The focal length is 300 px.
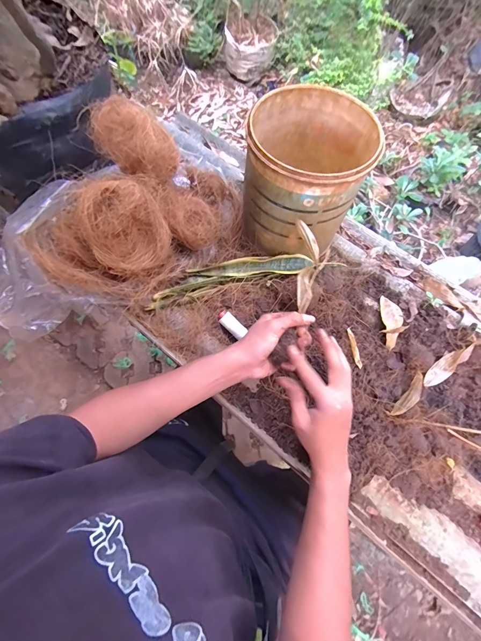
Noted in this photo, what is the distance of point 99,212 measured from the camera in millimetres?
413

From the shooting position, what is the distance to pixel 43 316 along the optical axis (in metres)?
0.472

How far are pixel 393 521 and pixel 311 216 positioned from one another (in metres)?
0.422

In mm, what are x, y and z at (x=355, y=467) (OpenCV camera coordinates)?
(156, 200, 411)

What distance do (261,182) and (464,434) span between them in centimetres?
45.3

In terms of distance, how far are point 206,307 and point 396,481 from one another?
0.357m

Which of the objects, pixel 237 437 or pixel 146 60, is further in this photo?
pixel 146 60

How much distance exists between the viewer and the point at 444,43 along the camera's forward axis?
6.293 ft

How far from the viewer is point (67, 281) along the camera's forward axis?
17.63 inches

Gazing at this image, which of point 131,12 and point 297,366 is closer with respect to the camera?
point 297,366

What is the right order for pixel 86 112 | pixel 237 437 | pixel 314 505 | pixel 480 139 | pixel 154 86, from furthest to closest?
1. pixel 154 86
2. pixel 480 139
3. pixel 237 437
4. pixel 86 112
5. pixel 314 505

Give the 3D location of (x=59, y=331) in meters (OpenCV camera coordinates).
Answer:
(-0.692, 0.042, 1.159)

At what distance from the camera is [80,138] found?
0.483 metres

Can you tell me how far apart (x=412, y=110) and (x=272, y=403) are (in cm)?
242.7

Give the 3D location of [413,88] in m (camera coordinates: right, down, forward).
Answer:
(1.119, -1.502, 1.961)

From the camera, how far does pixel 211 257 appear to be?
0.512 meters

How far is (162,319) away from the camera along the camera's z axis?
46.9 cm

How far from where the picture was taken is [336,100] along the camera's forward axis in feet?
1.440

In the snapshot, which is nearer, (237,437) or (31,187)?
(31,187)

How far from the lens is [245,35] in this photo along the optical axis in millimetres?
1988

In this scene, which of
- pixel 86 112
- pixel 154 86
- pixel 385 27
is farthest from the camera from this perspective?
pixel 154 86

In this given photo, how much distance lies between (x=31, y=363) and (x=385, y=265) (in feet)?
4.055

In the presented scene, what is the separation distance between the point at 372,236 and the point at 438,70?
7.337 feet
